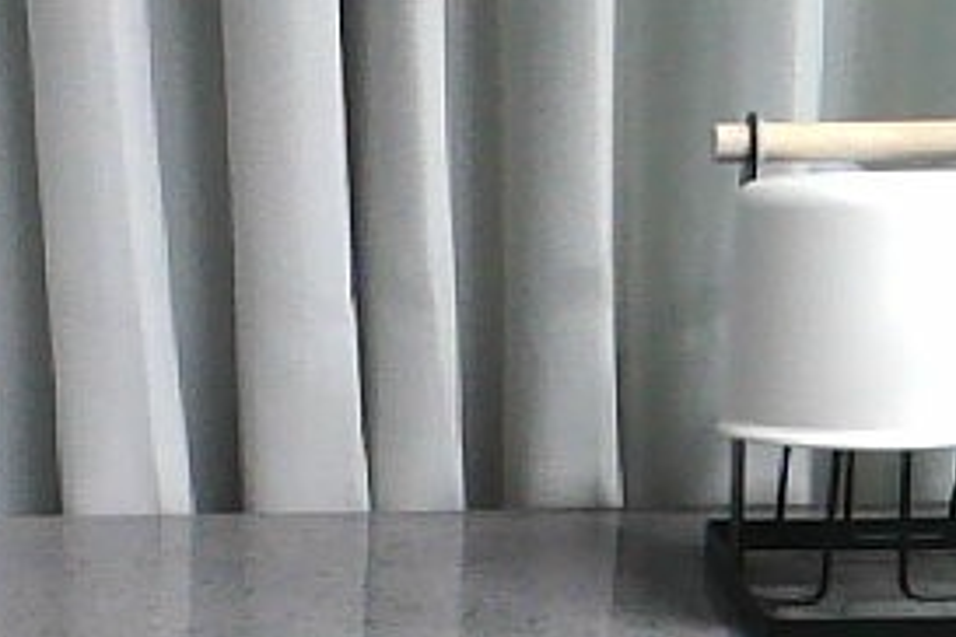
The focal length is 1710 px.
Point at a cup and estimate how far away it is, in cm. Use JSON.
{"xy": [863, 288], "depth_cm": 55.0}
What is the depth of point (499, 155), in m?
0.782
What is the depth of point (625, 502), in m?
0.830
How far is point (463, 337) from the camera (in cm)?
79.8
